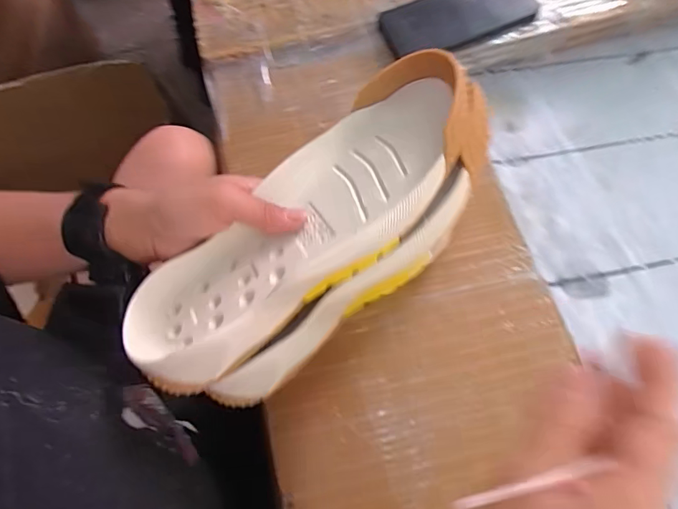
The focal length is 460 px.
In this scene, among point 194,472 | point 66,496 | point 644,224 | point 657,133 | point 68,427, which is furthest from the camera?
point 657,133

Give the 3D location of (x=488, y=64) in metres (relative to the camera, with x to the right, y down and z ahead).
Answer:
(0.173, -0.219, 0.531)

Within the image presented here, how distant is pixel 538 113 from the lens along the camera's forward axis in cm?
53.0

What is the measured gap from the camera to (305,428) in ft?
1.219

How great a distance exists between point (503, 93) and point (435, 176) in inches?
14.23

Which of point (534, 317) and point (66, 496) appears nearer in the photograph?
point (66, 496)

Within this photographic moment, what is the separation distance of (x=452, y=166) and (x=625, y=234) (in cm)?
29.7

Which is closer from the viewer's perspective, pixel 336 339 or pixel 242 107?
pixel 336 339

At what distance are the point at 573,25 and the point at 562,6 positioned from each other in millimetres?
29

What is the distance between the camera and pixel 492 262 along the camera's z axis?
0.417m

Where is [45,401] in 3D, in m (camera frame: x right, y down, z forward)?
(-0.162, 0.081, 0.253)

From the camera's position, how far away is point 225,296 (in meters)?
0.280

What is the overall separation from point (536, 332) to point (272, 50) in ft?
1.382

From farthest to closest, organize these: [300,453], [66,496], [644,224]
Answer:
[644,224], [300,453], [66,496]

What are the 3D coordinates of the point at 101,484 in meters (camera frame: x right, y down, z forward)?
(-0.125, 0.121, 0.242)

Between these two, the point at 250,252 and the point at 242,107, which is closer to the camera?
the point at 250,252

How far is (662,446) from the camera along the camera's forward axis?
0.590ft

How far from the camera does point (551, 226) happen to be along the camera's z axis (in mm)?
465

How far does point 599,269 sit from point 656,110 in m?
0.217

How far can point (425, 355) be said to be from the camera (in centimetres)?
38.9

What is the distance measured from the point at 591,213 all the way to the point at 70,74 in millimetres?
900

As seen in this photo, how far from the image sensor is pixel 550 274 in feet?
1.447

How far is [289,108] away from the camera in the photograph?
522 millimetres
